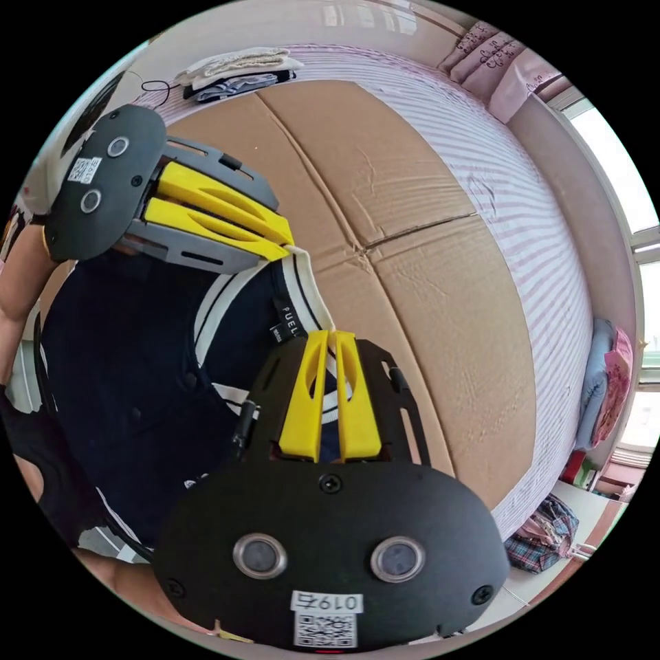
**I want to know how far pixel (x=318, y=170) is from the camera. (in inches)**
9.7 inches.

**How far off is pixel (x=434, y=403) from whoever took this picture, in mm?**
256 millimeters.

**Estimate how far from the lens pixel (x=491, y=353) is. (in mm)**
267 millimeters.

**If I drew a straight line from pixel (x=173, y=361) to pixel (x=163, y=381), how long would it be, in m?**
0.036 meters.

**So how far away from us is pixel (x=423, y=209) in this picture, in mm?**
261 millimeters.

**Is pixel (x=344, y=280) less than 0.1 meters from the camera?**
No.

